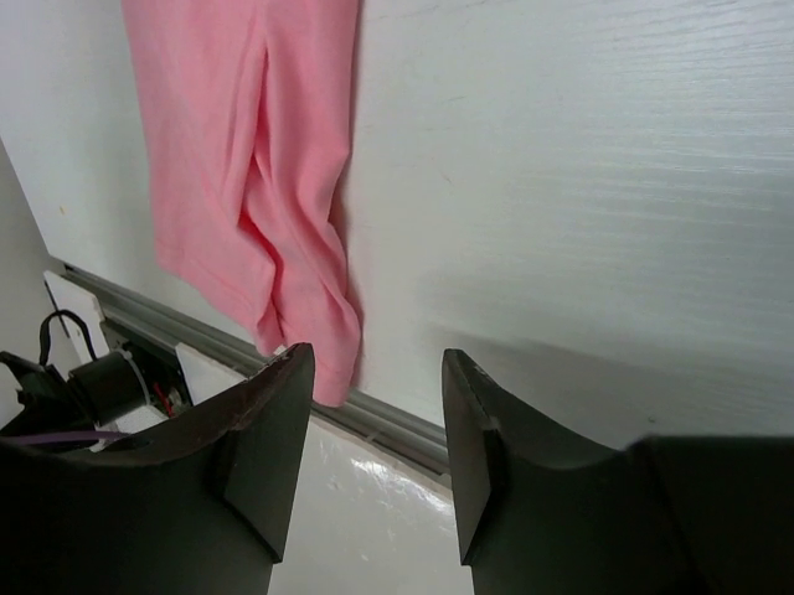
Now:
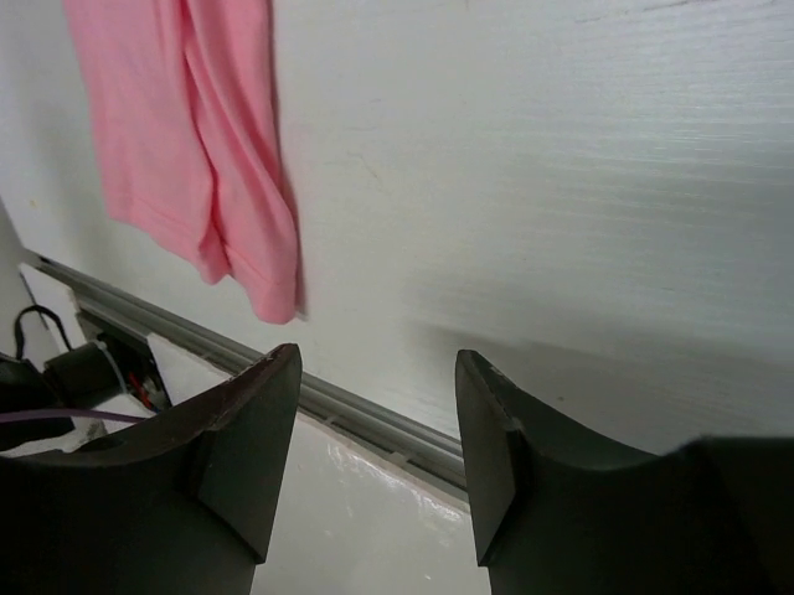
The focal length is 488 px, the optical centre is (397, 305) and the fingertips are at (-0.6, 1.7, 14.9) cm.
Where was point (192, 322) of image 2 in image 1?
[223, 332]
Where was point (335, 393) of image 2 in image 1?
[378, 409]
